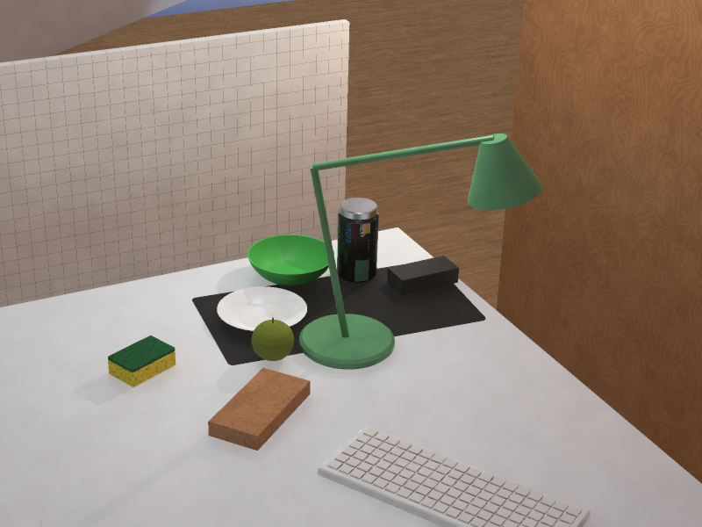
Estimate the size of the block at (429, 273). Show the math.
True size ≈ 13.0 cm
Endpoints: (388, 282), (458, 267)
Apparent size = √((458 - 388)² + (282 - 267)²) = 72 px
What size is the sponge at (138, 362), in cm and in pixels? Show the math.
True size ≈ 10.3 cm
Endpoints: (113, 375), (172, 346)
Apparent size = √((172 - 113)² + (375 - 346)²) = 66 px
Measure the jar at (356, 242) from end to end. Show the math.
True size ≈ 15.1 cm
Endpoints: (356, 282), (358, 198)
Apparent size = √((358 - 356)² + (282 - 198)²) = 84 px
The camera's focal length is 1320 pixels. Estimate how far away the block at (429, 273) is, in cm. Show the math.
Distance from the camera = focal length × true size / apparent size = 1320 × 13.0 / 72 = 238.3 cm
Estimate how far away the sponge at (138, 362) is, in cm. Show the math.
Distance from the camera = focal length × true size / apparent size = 1320 × 10.3 / 66 = 206.0 cm
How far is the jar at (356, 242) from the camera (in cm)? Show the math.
Distance from the camera = focal length × true size / apparent size = 1320 × 15.1 / 84 = 237.3 cm
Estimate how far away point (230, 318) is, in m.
2.228
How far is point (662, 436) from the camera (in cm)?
236.7
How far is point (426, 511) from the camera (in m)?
1.781
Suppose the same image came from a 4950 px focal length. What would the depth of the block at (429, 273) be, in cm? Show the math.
Distance from the camera = focal length × true size / apparent size = 4950 × 13.0 / 72 = 893.8 cm
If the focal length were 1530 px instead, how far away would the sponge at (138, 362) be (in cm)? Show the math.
Distance from the camera = focal length × true size / apparent size = 1530 × 10.3 / 66 = 238.8 cm
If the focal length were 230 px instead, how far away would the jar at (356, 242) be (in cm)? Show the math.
Distance from the camera = focal length × true size / apparent size = 230 × 15.1 / 84 = 41.3 cm
